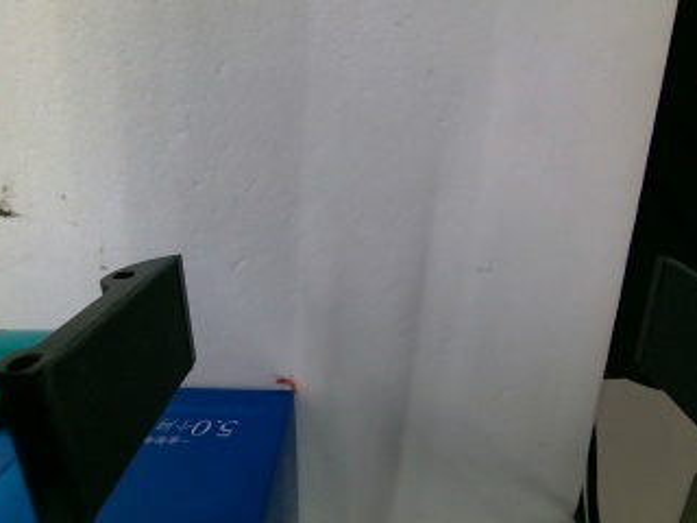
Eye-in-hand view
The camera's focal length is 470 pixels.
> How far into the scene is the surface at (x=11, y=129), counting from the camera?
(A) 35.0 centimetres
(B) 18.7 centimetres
(B)
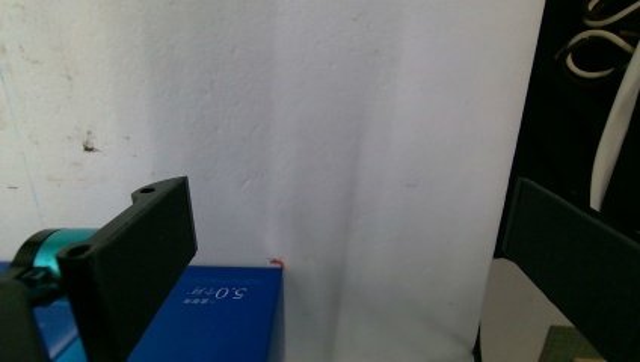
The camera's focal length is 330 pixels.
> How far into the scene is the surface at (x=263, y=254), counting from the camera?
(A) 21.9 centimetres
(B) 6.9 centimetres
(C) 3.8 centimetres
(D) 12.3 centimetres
(A)
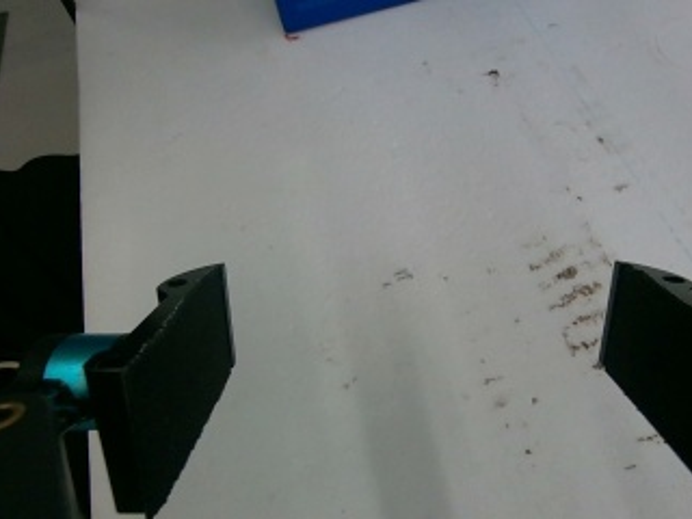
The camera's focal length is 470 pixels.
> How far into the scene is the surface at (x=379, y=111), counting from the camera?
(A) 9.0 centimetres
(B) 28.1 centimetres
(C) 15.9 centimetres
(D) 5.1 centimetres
(B)
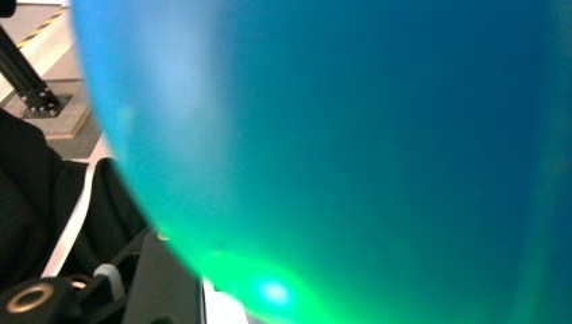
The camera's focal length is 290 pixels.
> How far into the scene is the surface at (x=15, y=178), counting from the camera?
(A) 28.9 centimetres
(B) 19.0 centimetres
(A)
